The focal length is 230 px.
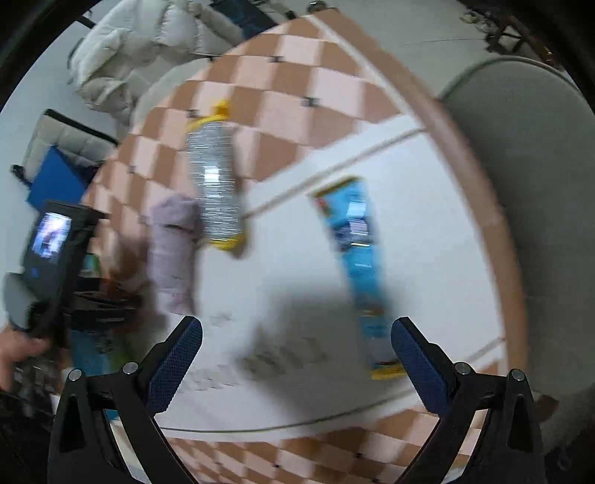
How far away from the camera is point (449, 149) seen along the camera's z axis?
5.98 inches

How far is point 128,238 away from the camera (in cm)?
24.5

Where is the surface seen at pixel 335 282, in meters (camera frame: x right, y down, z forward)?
(0.033, 0.024, 0.187)

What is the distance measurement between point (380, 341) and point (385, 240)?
0.082m

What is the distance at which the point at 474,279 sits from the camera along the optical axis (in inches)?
6.13

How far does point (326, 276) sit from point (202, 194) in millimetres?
121

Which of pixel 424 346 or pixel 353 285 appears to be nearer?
pixel 424 346

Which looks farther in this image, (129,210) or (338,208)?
(129,210)

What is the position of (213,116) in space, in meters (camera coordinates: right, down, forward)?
(-0.075, -0.124, 0.171)

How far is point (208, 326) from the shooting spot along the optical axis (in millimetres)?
220

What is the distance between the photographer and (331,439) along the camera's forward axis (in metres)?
0.194

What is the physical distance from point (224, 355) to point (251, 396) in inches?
2.22

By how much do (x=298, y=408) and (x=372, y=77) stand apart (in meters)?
0.345

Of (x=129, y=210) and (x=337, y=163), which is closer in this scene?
(x=337, y=163)

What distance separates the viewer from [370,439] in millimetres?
184

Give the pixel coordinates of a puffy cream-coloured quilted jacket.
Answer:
(149, 45)

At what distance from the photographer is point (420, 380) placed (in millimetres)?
71

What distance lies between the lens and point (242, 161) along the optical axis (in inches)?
7.90

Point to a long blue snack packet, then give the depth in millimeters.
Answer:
(359, 268), 167 millimeters
